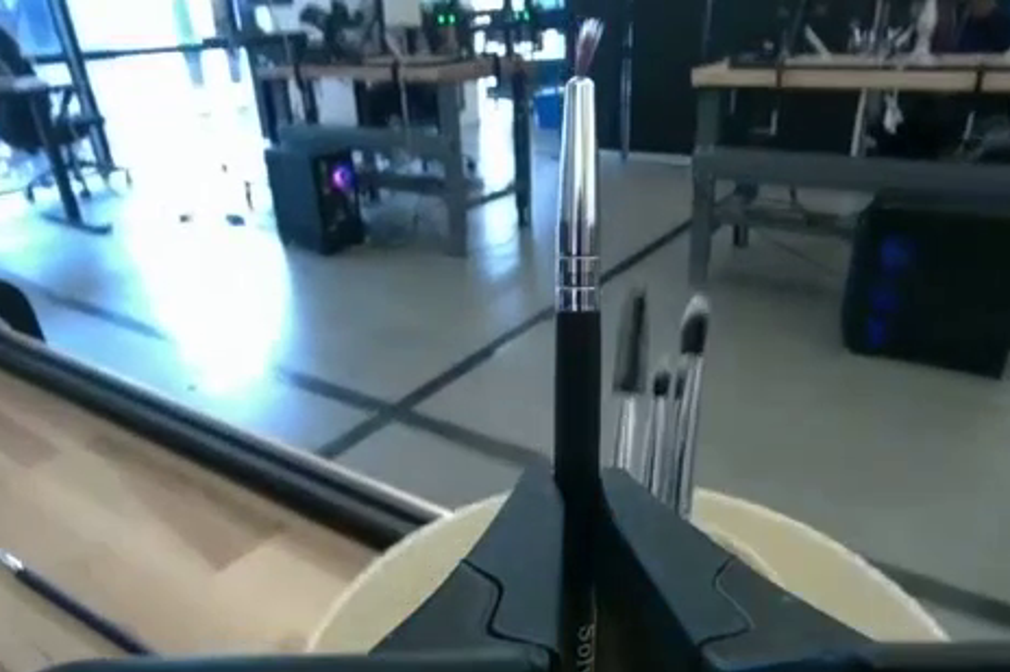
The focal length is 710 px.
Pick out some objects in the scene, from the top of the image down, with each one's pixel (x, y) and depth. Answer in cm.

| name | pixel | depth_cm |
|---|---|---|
| wooden workbench | [421, 70] | 294.8 |
| office chair | [75, 129] | 444.4 |
| black computer tower | [316, 207] | 339.0 |

